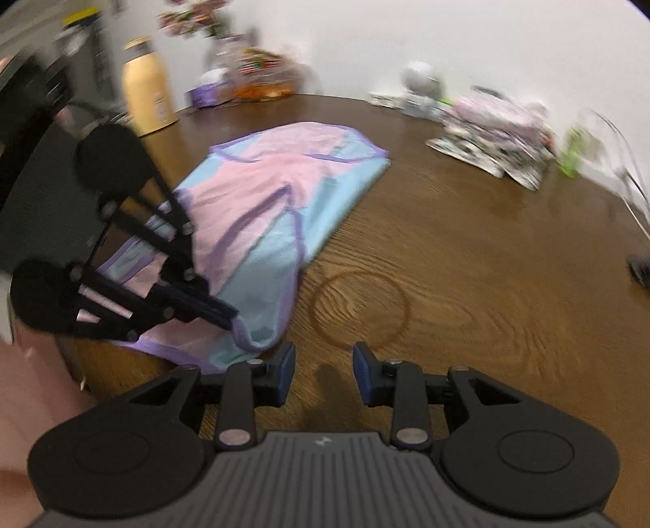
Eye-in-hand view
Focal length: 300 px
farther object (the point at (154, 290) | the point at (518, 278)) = the point at (518, 278)
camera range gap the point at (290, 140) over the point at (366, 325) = 26.8 cm
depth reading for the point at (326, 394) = 18.1 cm
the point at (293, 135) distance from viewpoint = 51.0 cm
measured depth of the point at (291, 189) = 34.3 cm
